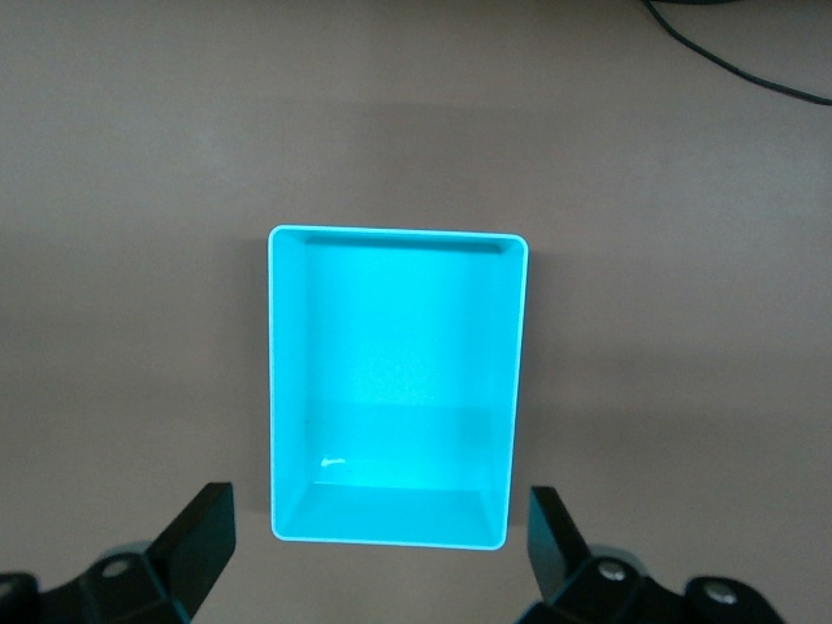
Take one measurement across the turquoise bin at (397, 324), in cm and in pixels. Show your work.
Actual span ≈ 23.6 cm
Edges: (270, 381), (516, 392)
Apparent span = sqrt((516 - 270)^2 + (392 - 381)^2) = 246 px
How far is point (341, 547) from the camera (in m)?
0.601
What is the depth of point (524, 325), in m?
0.557
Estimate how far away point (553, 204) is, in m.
0.538
